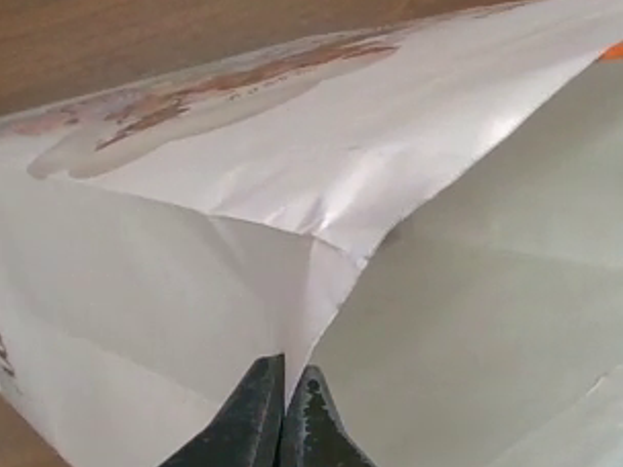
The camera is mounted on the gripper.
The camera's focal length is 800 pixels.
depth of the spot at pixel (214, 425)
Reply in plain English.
From the lens, the spot at pixel (214, 425) is about 109 millimetres away.

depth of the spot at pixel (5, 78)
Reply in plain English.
From the lens, the spot at pixel (5, 78) is about 413 millimetres away.

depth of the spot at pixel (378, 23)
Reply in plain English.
From the lens, the spot at pixel (378, 23) is about 477 millimetres away.

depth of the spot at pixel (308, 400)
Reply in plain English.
From the lens, the spot at pixel (308, 400) is about 121 millimetres away.

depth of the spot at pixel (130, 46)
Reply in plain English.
From the lens, the spot at pixel (130, 46) is about 432 millimetres away.

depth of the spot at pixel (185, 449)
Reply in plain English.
From the lens, the spot at pixel (185, 449) is about 100 millimetres away.

